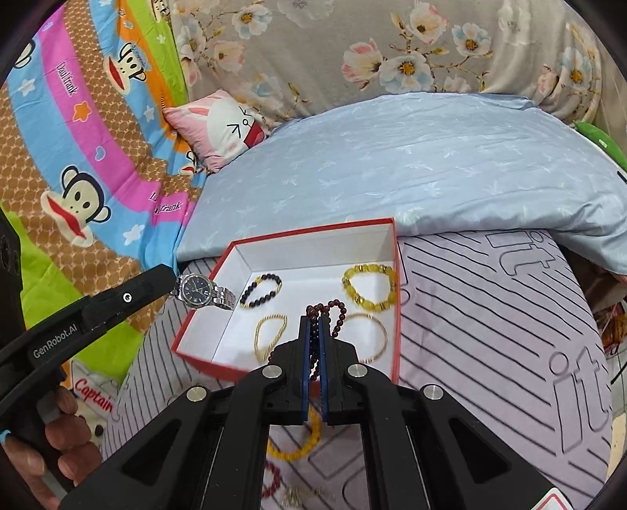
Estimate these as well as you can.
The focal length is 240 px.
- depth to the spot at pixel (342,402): 67 millimetres
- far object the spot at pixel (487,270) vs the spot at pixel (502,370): The spot at pixel (487,270)
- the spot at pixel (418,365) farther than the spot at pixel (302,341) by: 99 millimetres
